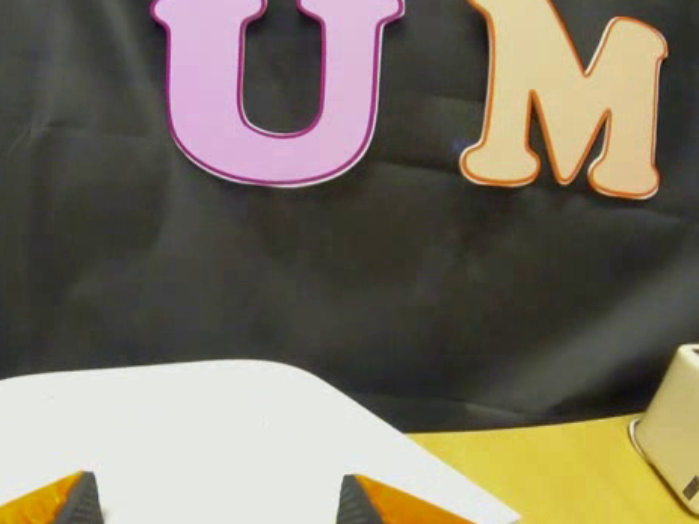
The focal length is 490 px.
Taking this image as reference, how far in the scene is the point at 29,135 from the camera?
48.5 cm

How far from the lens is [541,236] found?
63.0 centimetres

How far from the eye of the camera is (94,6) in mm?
489

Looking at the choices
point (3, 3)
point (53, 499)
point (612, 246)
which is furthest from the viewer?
point (612, 246)

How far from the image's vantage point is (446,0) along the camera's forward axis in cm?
52.4

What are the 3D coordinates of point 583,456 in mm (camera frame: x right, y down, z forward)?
(329, 277, 542)

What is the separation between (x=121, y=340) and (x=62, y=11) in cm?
53.4

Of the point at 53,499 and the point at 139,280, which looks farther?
the point at 139,280

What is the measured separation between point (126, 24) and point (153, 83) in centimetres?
10.4

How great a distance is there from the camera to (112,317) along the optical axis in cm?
59.8

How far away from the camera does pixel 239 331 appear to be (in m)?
0.64

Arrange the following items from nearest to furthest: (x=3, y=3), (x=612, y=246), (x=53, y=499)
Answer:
(x=53, y=499) < (x=3, y=3) < (x=612, y=246)

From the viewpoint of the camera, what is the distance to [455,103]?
56.7 centimetres

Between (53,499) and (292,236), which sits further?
(292,236)

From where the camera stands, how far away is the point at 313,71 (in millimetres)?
546

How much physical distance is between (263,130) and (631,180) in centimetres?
52.7

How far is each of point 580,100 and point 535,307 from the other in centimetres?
32.9

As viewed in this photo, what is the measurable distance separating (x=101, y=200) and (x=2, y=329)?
0.27 m

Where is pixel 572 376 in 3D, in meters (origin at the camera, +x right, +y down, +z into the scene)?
(0.373, 0.199, 0.706)

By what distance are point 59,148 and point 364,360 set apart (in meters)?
0.52

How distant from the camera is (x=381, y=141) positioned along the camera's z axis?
57.6cm

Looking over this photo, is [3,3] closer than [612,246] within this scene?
Yes

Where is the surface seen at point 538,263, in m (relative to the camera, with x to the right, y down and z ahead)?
(0.268, 0.001, 0.643)
